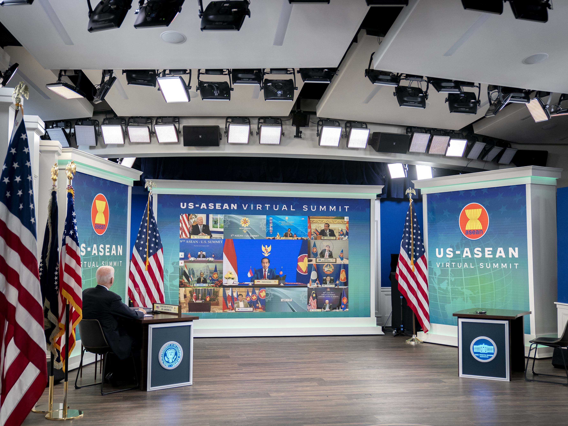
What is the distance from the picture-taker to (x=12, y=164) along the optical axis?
312cm

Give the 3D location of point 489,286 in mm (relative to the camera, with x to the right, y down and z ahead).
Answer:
(3653, 1306, 8117)

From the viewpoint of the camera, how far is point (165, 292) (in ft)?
30.0

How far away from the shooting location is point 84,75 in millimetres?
6764

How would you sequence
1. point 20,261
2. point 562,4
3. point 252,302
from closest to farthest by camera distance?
point 20,261 < point 562,4 < point 252,302

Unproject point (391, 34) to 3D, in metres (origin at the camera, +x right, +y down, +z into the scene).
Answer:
(1.06, -1.76, 4.49)

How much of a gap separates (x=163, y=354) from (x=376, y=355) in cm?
365

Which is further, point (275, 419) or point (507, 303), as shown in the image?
point (507, 303)

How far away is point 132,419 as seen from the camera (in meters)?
4.37

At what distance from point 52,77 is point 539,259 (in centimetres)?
809

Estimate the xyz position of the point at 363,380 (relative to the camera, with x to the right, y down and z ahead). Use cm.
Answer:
(102, 215, 587)

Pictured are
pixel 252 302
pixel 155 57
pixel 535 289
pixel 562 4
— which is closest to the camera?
pixel 562 4

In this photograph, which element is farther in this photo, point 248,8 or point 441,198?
point 441,198

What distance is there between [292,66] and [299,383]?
3817 mm

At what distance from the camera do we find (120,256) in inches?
302

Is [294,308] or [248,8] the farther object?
[294,308]

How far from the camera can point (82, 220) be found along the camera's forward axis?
21.7ft

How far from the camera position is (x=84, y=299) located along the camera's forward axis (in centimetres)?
517

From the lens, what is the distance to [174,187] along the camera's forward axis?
9246 millimetres

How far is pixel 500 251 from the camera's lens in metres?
7.99

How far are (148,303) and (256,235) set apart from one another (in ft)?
9.32

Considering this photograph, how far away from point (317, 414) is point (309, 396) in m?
0.62

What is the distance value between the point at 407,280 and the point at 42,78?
6.95 m
